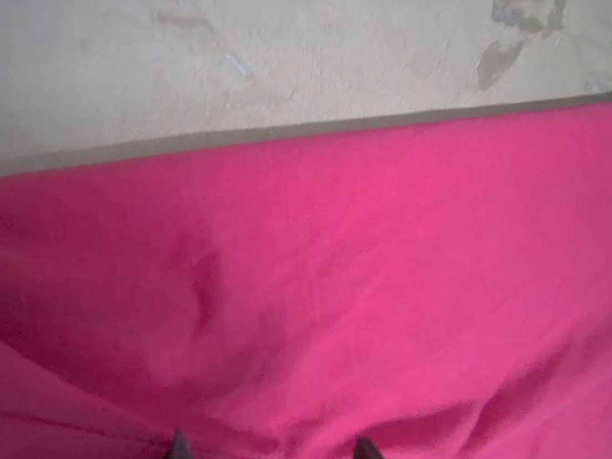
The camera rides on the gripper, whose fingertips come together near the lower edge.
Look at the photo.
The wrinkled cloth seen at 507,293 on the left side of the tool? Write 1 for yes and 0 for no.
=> 0
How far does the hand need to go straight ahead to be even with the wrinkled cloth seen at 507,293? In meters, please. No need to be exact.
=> About 0.07 meters
